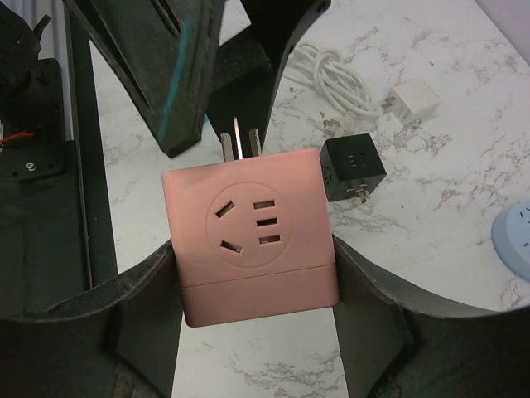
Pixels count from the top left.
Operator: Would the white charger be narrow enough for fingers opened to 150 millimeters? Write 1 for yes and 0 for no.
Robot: 1
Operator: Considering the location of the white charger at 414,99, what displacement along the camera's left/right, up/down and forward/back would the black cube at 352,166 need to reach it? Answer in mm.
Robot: 113 to the right / 104 up / 85 forward
